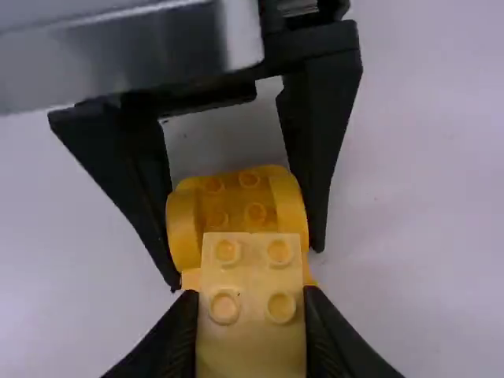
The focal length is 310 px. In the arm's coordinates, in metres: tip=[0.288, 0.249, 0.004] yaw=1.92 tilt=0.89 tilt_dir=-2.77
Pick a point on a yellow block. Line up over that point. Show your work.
Yellow block: pixel (250, 336)
Spot straight below the gripper: (255, 305)
Error right in the image ≈ -0.001 m
Error up in the image ≈ -0.009 m
Image right, in the arm's axes = (cos(yaw), sin(yaw)) = (cos(1.92), sin(1.92)) = (-0.342, 0.940)
Image up, in the arm's axes = (-sin(yaw), cos(yaw)) = (-0.940, -0.342)
Move = error right × image right + error up × image up = -0.001 × (-0.342, 0.940) + (-0.009) × (-0.940, -0.342) = (0.009, 0.002) m
Target = tip + move = (0.288, 0.249) + (0.009, 0.002) = (0.297, 0.251) m
Distance to move = √(0.009² + 0.002²) = 0.009 m
Lined up before the move (within 0.02 m)? 0.009 < 0.02, so yes
